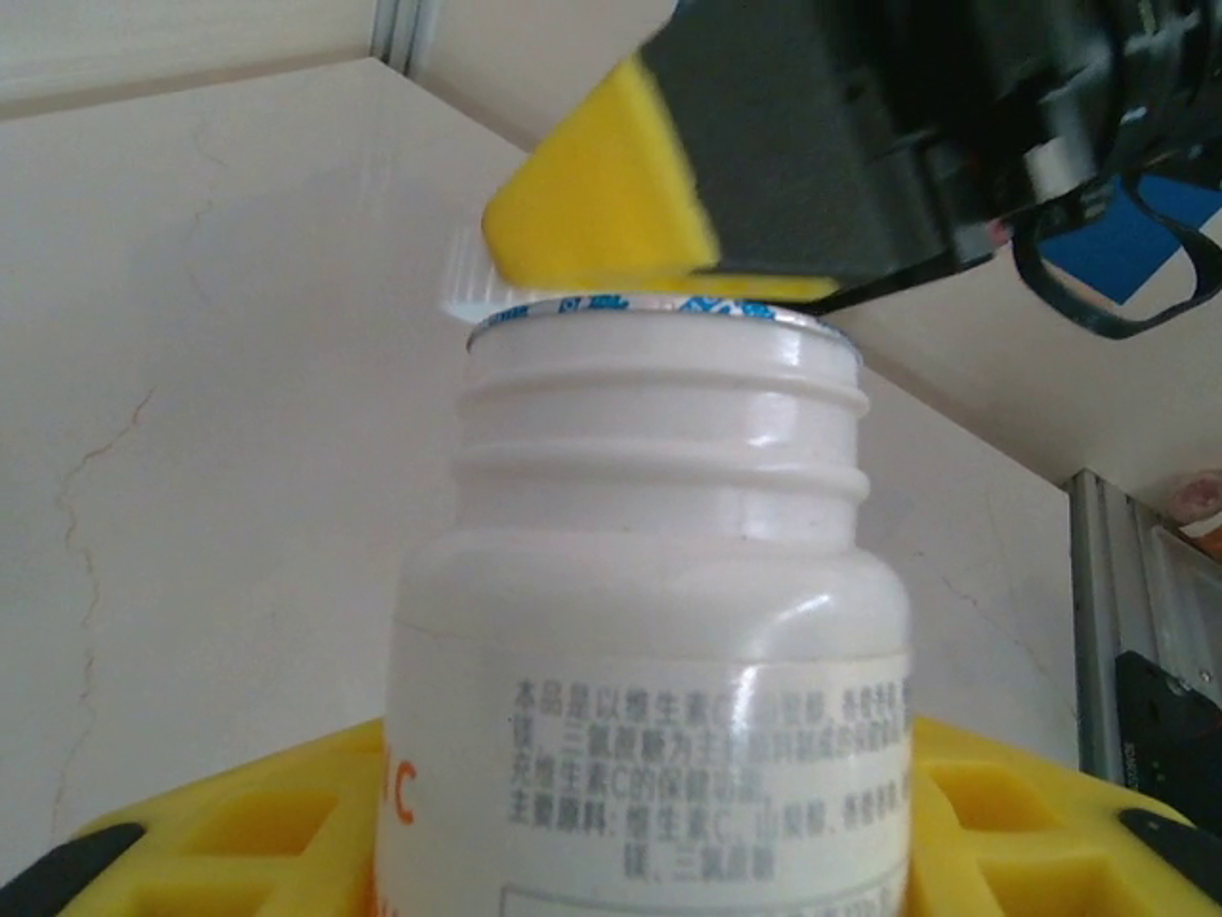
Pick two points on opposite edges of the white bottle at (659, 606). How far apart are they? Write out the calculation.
True size: about 4.1 cm
Endpoints: (401, 606), (905, 606)
Apparent size = 905 - 401 = 504 px
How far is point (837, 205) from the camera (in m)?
0.128
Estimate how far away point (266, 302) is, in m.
0.411
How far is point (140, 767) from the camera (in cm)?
24.4
